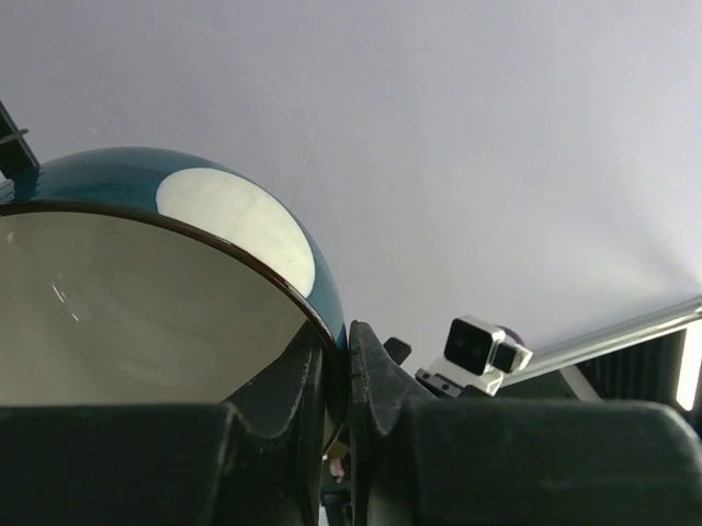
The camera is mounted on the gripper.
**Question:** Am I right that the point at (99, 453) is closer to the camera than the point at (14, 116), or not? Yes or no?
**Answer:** yes

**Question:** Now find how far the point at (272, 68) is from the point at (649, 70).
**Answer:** ~472 mm

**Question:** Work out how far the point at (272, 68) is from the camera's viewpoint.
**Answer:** ~522 mm

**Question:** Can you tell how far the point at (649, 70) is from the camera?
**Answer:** ~602 mm

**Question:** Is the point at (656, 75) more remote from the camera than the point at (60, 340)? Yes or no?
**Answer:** yes

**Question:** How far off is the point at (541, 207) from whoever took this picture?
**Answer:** ~678 mm

